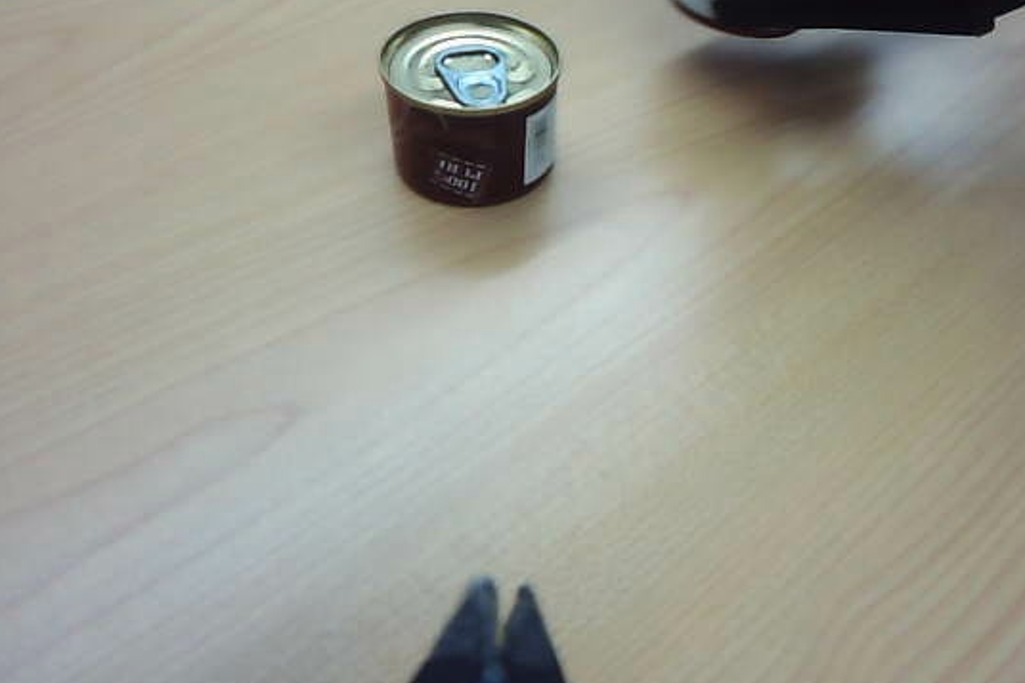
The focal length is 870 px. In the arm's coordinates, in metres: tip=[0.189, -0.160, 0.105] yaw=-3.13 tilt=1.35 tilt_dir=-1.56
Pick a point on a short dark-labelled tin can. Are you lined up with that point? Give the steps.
Short dark-labelled tin can: pixel (467, 106)
Spot straight below the gripper: below the picture
Error right in the picture ≈ -0.027 m
Error up in the picture ≈ 0.170 m
Picture right, in the arm's axes = (cos(yaw), sin(yaw)) = (cos(-3.13), sin(-3.13)) = (-1.000, -0.012)
Picture up, in the arm's axes = (-sin(yaw), cos(yaw)) = (0.012, -1.000)
Move = error right × picture right + error up × picture up = -0.027 × (-1.000, -0.012) + 0.170 × (0.012, -1.000) = (0.029, -0.170) m
Target = tip + move = (0.189, -0.160) + (0.029, -0.170) = (0.218, -0.330) m
Distance to move = √(0.029² + (-0.170)²) = 0.172 m
Lined up (within 0.02 m)? 0.172 ≥ 0.02, so no
